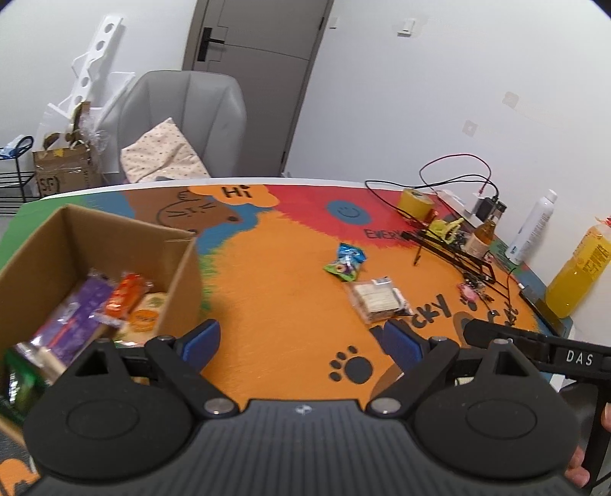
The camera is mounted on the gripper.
Looking at this photo, what's the depth of the cardboard box at (115, 236) in mm? Format: JSON
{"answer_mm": 230}

Give me the depth of point (317, 112). Answer in mm. Format: JSON
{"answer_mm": 1734}

Estimate the camera's range to point (436, 207). Answer in mm. Format: JSON
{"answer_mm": 772}

Compute the depth of point (277, 28) in camera coordinates. Answer in mm. Format: JSON
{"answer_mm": 1458}

Can you tell how far point (117, 330) is from the camera in mm? Format: JSON
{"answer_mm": 207}

I want to know how far point (203, 134) is from the camera. Answer in mm. Format: JSON
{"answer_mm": 960}

